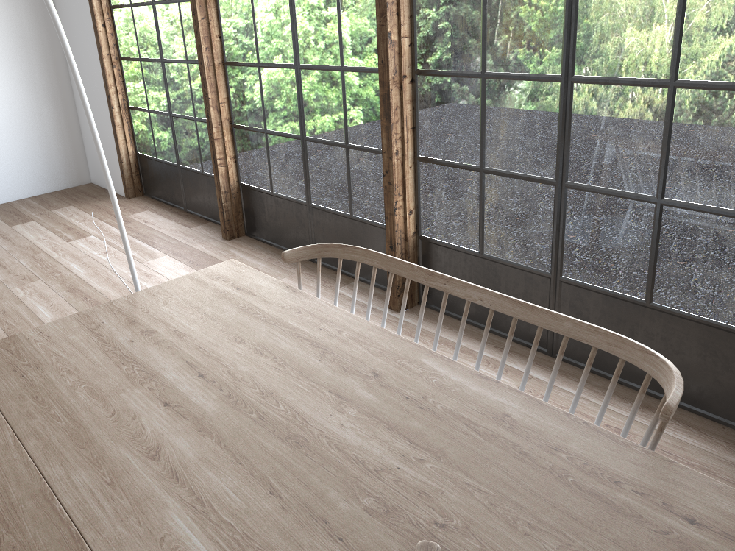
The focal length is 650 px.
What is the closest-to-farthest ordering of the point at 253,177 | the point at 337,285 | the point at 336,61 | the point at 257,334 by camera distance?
the point at 257,334, the point at 337,285, the point at 336,61, the point at 253,177

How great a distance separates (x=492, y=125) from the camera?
2932mm

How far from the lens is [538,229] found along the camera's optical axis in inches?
116

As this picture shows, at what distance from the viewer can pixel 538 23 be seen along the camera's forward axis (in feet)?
8.57

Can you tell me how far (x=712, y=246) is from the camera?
7.93 feet

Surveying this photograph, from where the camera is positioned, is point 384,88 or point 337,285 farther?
point 384,88

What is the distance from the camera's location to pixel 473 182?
3.12 m

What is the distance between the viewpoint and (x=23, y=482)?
1.33 meters

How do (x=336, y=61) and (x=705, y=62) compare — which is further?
(x=336, y=61)

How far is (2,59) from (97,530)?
594 centimetres

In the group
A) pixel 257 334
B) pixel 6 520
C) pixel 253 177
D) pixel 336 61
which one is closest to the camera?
pixel 6 520

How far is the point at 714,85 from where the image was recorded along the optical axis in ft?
7.31

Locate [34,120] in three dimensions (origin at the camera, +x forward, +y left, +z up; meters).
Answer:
(6.10, 3.25, 1.51)

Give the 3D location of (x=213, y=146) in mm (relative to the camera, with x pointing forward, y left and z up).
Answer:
(4530, 1096, 916)

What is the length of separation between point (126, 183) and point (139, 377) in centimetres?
471

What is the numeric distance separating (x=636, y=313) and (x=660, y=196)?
1.67 ft

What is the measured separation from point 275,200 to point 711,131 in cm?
281

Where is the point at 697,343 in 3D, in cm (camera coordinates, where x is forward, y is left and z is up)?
(258, -126, -25)

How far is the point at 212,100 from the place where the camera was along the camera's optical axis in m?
4.41

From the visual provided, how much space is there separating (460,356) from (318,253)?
112 centimetres

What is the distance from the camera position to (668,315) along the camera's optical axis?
8.63 feet

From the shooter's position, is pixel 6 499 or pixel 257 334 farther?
pixel 257 334

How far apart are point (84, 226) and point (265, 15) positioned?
254 cm
